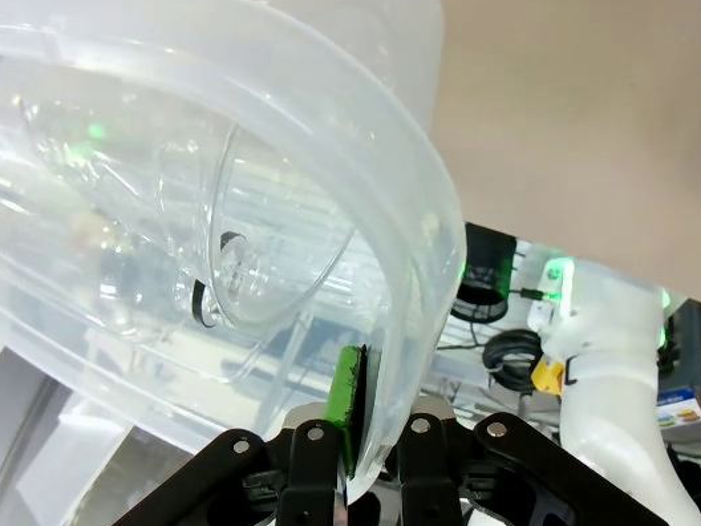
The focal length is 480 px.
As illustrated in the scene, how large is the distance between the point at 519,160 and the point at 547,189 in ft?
0.11

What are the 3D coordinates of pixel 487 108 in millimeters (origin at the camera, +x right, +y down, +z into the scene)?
(91, -103, 302)

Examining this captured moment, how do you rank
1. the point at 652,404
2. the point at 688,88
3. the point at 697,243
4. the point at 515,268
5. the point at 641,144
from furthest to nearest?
1. the point at 515,268
2. the point at 652,404
3. the point at 697,243
4. the point at 641,144
5. the point at 688,88

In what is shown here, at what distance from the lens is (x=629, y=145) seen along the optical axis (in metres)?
0.28

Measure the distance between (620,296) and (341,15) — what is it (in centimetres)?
41.7

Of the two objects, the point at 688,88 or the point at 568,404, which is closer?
the point at 688,88

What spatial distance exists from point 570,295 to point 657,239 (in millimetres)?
194

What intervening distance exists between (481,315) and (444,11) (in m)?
0.40

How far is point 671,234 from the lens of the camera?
1.062 feet

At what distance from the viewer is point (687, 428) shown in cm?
185.5

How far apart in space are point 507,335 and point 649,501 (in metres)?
0.40

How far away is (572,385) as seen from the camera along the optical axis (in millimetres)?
453

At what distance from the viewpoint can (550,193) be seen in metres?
0.34

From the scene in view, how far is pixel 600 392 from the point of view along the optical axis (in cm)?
42.2

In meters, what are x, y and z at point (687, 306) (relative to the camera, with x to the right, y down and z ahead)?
(1.199, 0.151, 1.425)

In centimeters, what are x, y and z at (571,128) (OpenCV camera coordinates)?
(14.7, -9.0, 29.0)

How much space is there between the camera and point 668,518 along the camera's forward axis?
33.9 centimetres

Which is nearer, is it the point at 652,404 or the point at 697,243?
the point at 697,243

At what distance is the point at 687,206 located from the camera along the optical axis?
11.79 inches

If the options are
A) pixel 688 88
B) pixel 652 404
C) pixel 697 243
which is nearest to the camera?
pixel 688 88

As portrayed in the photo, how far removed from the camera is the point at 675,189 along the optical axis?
11.53 inches

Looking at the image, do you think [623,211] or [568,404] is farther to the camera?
[568,404]

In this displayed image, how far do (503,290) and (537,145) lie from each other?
0.863ft
